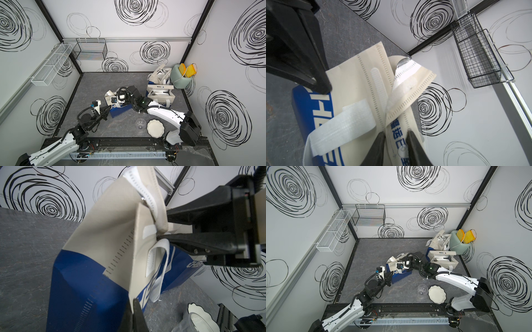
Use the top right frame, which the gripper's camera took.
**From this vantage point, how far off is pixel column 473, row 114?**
453 millimeters.

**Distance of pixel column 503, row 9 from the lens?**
466 millimeters.

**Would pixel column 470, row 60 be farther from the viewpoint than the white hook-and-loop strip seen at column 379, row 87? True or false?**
True.

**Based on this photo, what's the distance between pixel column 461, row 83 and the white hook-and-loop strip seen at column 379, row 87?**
572 millimeters.

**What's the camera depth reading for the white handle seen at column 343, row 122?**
99 millimeters.

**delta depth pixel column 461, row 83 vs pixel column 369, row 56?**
422 millimeters.

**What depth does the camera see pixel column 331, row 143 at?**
102 millimeters.

